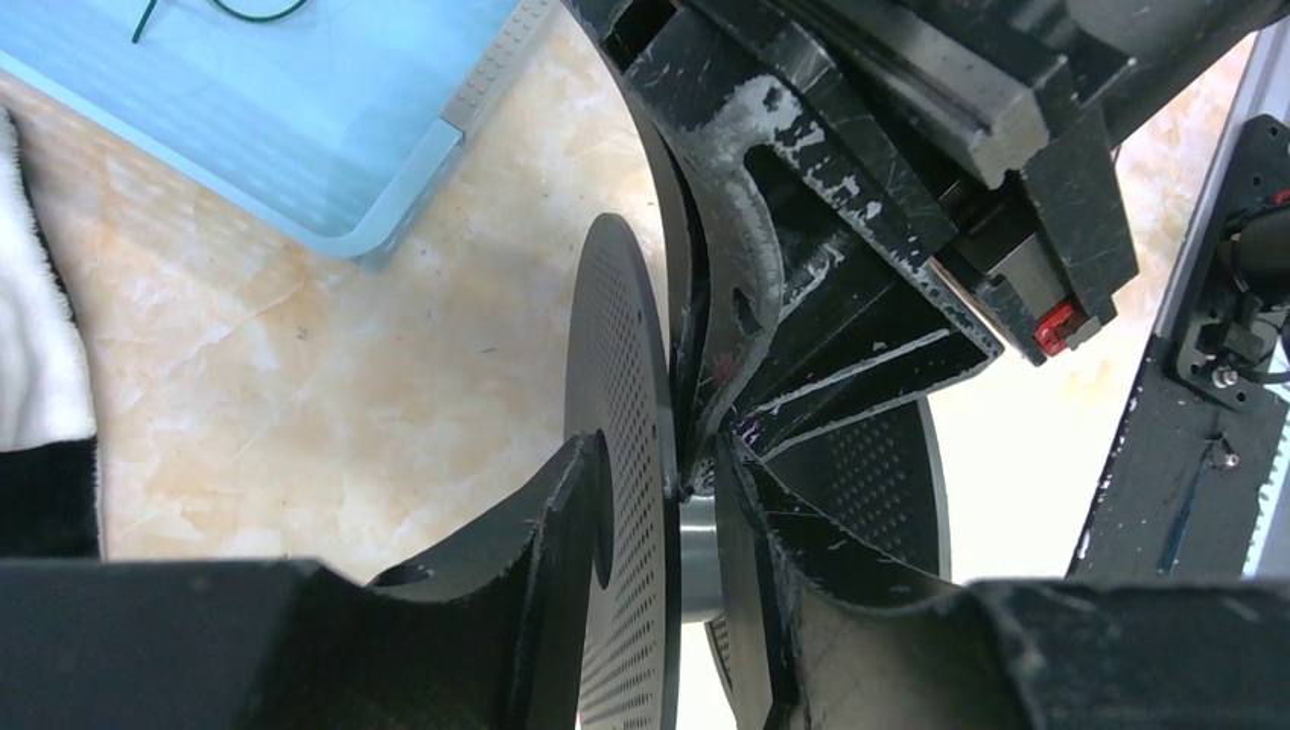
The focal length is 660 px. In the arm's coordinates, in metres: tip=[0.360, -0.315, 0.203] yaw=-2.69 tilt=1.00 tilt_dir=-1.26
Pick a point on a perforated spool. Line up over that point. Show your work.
Perforated spool: at (615, 379)
Spot straight below the gripper: (582, 444)
Error right in the picture ≈ -0.004 m
Error up in the picture ≈ 0.019 m
Picture right, in the arm's axes = (cos(yaw), sin(yaw)) = (cos(-2.69), sin(-2.69)) = (-0.900, -0.436)
Picture up, in the arm's axes = (-sin(yaw), cos(yaw)) = (0.436, -0.900)
Move = error right * picture right + error up * picture up = -0.004 * (-0.900, -0.436) + 0.019 * (0.436, -0.900) = (0.012, -0.015) m
Target = tip + move = (0.360, -0.315) + (0.012, -0.015) = (0.372, -0.330) m
Length of the move = sqrt(0.012^2 + (-0.015)^2) = 0.019 m
Lined up already (within 0.02 m)? 0.019 < 0.02, so yes
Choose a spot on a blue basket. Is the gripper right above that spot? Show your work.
Blue basket: at (311, 110)
Spot straight below the gripper: (582, 444)
Error right in the picture ≈ -0.130 m
Error up in the picture ≈ 0.155 m
Picture right, in the arm's axes = (cos(yaw), sin(yaw)) = (cos(-2.69), sin(-2.69)) = (-0.900, -0.436)
Picture up, in the arm's axes = (-sin(yaw), cos(yaw)) = (0.436, -0.900)
Move = error right * picture right + error up * picture up = -0.130 * (-0.900, -0.436) + 0.155 * (0.436, -0.900) = (0.185, -0.083) m
Target = tip + move = (0.360, -0.315) + (0.185, -0.083) = (0.545, -0.398) m
Length of the move = sqrt(0.185^2 + (-0.083)^2) = 0.203 m
Lined up (within 0.02 m)? 0.203 >= 0.02, so no
